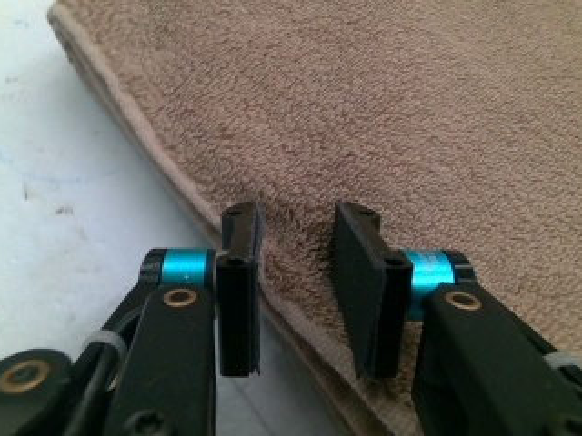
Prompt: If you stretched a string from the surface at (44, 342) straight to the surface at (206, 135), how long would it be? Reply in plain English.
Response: Around 7.2 cm.

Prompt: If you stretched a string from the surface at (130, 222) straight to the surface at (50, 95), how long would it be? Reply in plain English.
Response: Around 6.6 cm.

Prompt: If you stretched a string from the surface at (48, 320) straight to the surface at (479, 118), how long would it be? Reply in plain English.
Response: Around 15.0 cm.

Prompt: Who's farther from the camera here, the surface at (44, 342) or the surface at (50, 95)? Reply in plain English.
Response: The surface at (50, 95) is further away.

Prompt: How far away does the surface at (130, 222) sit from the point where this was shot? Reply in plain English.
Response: Estimated at 12.2 cm.

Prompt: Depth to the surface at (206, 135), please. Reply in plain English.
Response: Around 11.0 cm.

